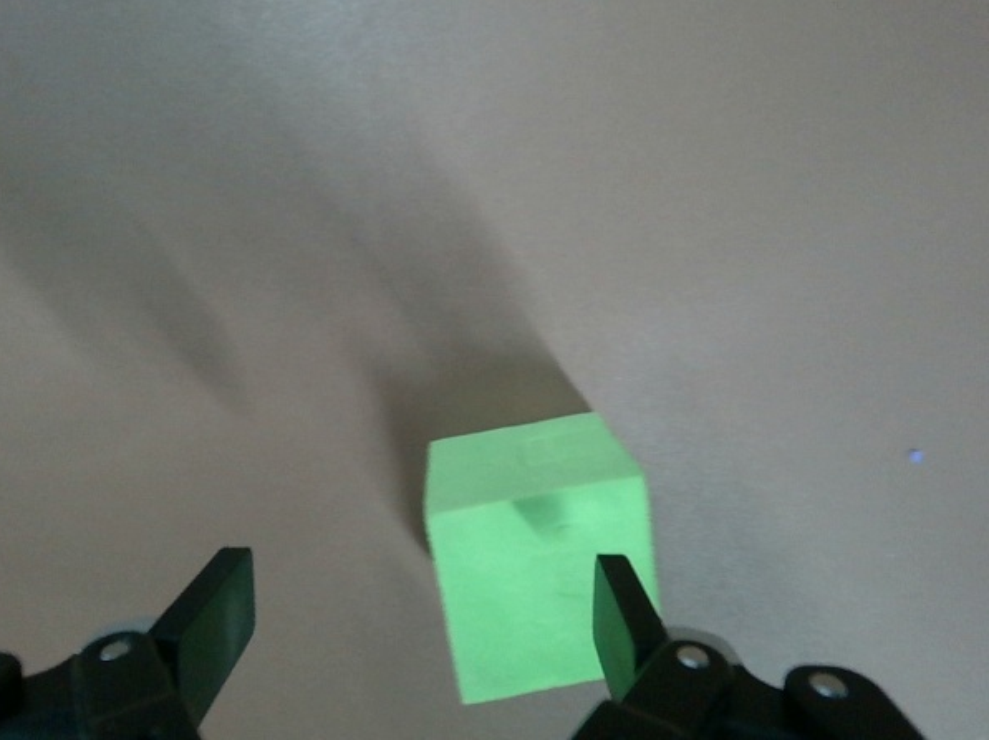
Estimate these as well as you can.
> Sighting down the gripper, is the green block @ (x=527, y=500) within 0.6 inches of that line?
No.
> Quick one: depth of the green block? Answer in a sentence.
Relative to the camera, the green block sits at a depth of 6.8 inches.
